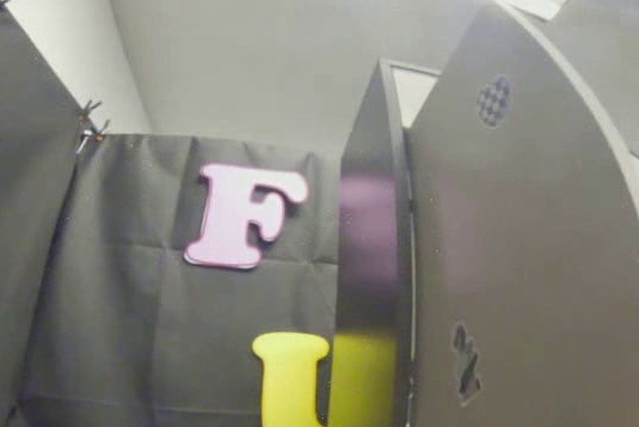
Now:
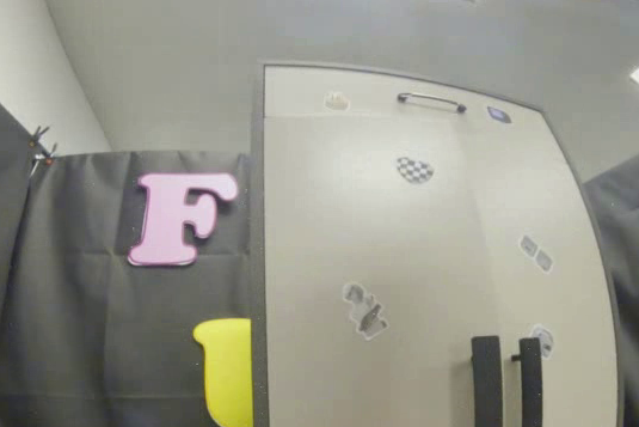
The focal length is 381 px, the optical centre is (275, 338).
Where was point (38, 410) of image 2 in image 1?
[73, 417]
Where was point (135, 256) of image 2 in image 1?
[192, 253]
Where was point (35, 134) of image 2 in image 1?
[85, 108]
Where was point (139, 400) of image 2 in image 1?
[188, 413]
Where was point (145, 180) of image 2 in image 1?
[207, 170]
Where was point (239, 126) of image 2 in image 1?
[290, 121]
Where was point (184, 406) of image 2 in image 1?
[237, 423]
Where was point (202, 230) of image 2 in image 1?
[267, 232]
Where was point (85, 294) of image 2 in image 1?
[134, 291]
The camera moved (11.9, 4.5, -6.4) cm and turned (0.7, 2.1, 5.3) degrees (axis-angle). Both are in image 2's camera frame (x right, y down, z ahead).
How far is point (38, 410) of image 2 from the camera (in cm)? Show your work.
Same point in image 1: (73, 417)
Lens distortion: too large to triangulate
Depth ≈ 74.7 cm
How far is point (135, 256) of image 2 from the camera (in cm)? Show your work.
Same point in image 1: (192, 253)
Lens distortion: too large to triangulate
Depth ≈ 91.8 cm
